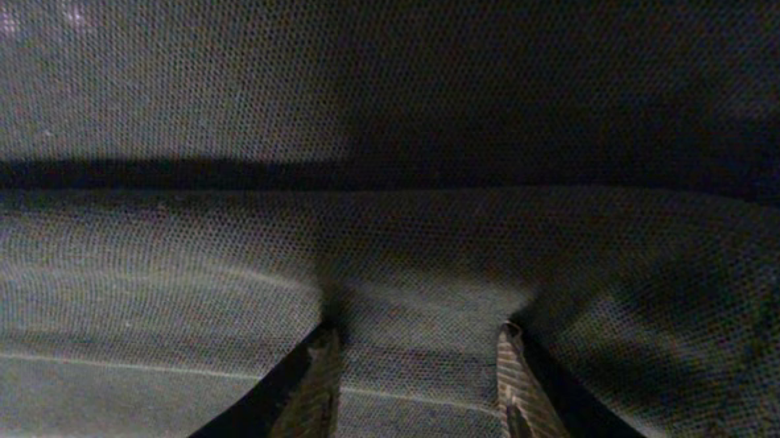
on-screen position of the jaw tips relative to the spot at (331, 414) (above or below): Above.
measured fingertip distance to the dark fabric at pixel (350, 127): 2 inches.
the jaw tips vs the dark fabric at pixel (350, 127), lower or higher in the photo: Lower.
